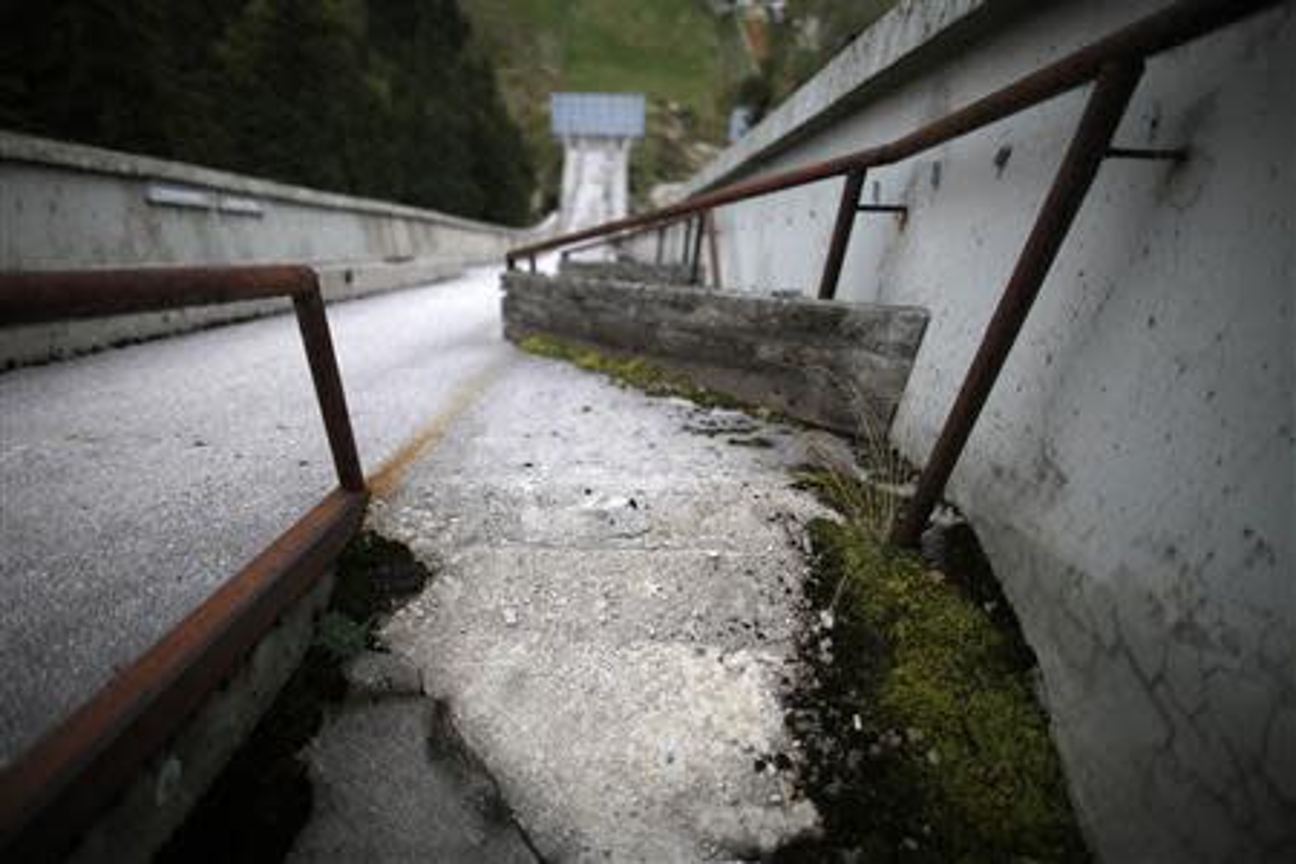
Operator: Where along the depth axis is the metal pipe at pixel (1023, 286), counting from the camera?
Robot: The camera is 1.178 m from the metal pipe at pixel (1023, 286).
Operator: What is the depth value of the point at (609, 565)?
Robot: 1.378 m or so.
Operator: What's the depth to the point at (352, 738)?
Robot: Its depth is about 1.103 m.
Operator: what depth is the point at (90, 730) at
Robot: 0.880 m, roughly.
